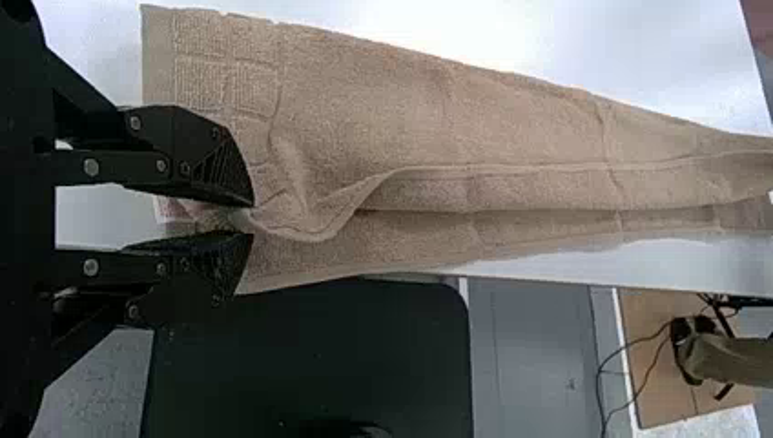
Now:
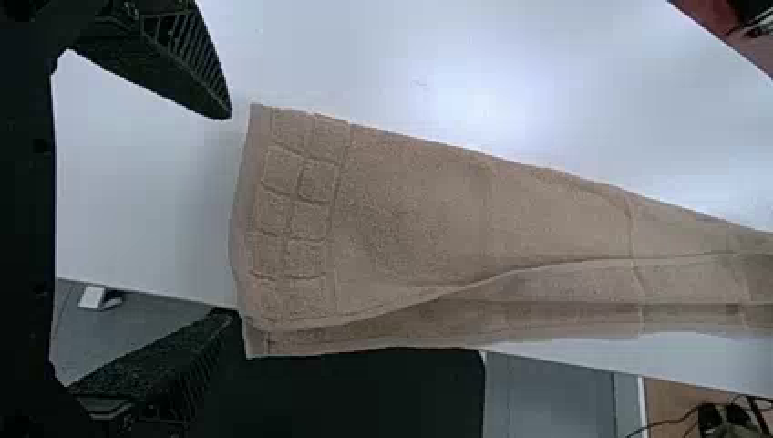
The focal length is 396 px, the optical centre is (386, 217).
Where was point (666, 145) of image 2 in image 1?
[634, 47]
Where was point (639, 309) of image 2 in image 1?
[616, 217]
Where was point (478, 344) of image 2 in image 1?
[451, 262]
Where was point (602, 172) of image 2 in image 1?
[570, 76]
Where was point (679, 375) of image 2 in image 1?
[659, 279]
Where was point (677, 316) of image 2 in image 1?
[654, 221]
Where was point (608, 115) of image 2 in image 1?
[572, 16]
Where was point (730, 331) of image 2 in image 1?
[705, 232]
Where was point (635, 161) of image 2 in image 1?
[603, 64]
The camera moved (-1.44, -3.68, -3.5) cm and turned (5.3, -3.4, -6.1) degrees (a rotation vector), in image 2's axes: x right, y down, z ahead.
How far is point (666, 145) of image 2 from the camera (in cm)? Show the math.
In image 1: (634, 47)
Lens distortion: small
Corrected for the turn = (634, 47) rotated by (-5.3, 3.4, 6.1) degrees = (674, 111)
Disparity in y = 111 - 145 = -34 px
Pixels from centre = 111 - 217 = -106 px
Depth = (focal length · move down - pixels from centre · move ahead) / disparity = (396 · (-3.68) - (-106) · (-3.5)) / (-34) = (-1457.28 - 371) / (-34) = -1828.28 / (-34) = 53.8 cm
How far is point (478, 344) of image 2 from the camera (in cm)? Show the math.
In image 1: (451, 262)
Lens distortion: small
Corrected for the turn = (451, 262) rotated by (-5.3, 3.4, 6.1) degrees = (469, 308)
Disparity in y = 308 - 344 = -36 px
Pixels from centre = 308 - 217 = 91 px
Depth = (focal length · move down - pixels from centre · move ahead) / disparity = (396 · (-3.68) - 91 · (-3.5)) / (-36) = (-1457.28 - (-318.5)) / (-36) = -1138.78 / (-36) = 31.6 cm
